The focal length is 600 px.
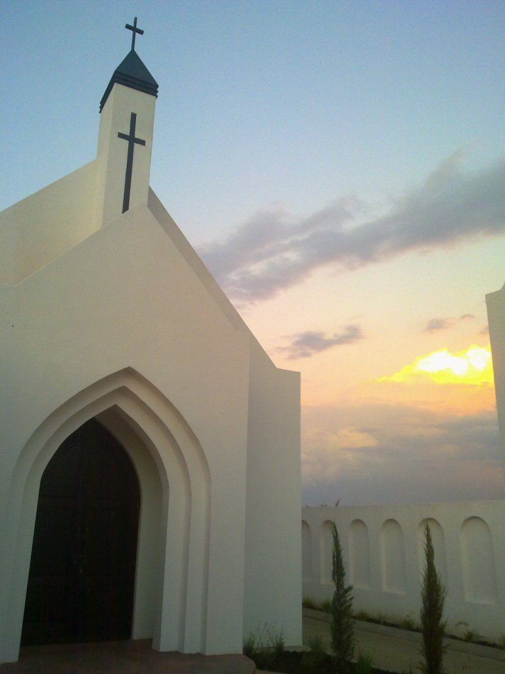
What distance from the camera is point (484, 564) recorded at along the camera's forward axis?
1080 cm

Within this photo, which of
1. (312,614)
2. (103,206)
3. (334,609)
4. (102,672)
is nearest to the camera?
(102,672)

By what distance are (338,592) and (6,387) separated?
5.02 meters

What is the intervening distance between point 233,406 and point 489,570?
5830mm

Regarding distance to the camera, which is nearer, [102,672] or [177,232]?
[102,672]

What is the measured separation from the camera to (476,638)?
10281mm

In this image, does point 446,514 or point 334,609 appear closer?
point 334,609

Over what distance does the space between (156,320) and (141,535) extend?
3.25 metres

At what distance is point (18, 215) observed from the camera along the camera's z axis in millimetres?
10180

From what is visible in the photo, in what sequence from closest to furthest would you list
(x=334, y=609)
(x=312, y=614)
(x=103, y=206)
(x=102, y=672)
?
(x=102, y=672) → (x=334, y=609) → (x=103, y=206) → (x=312, y=614)

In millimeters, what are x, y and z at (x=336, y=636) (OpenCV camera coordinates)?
(1130, 4006, 7980)

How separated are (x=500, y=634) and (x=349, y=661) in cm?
356

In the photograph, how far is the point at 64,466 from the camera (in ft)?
28.7

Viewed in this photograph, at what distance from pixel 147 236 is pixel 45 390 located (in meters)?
2.72

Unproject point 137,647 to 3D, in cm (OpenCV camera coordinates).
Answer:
(-156, 420, 808)

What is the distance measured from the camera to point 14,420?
7.11 metres

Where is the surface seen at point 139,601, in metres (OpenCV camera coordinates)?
(-1.65, 3.87, 8.73)

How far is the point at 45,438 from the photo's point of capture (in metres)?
7.51

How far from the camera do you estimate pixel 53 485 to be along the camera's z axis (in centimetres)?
858

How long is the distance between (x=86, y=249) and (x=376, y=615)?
9638 mm

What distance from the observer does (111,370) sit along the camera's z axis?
25.6 feet

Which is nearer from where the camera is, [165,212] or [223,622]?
[223,622]

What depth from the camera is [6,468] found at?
22.8 feet
